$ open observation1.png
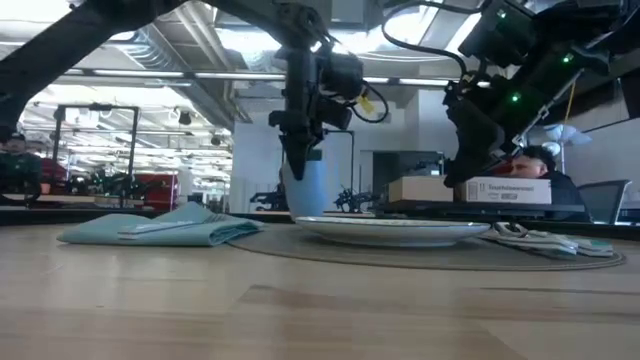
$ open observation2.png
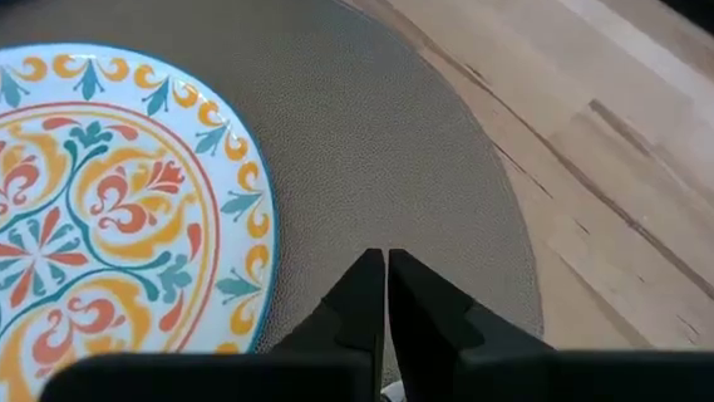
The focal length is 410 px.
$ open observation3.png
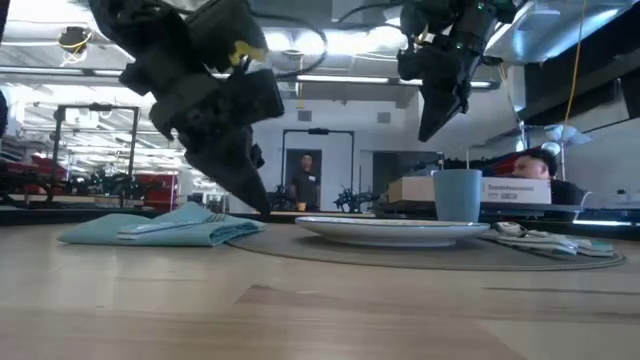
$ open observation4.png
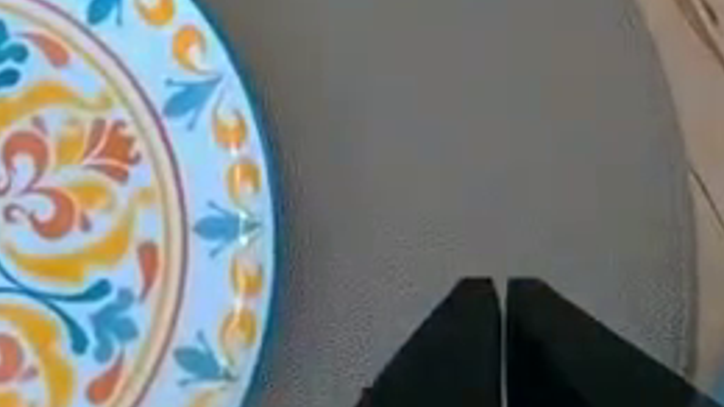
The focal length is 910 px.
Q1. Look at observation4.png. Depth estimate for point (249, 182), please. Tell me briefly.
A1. In camera coordinates, point (249, 182) has a depth of 0.240 m.

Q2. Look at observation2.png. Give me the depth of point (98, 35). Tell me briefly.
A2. The photo places point (98, 35) at a depth of 0.220 m.

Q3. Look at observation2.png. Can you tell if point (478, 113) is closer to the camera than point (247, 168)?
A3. no

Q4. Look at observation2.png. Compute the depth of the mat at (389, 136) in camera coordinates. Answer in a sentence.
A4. Seen from the camera, the mat at (389, 136) lies at a depth of 0.208 m.

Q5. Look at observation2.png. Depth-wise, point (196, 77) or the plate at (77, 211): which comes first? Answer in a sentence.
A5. Between the plate at (77, 211) and point (196, 77), the nearer to the camera turns out to be the plate at (77, 211).

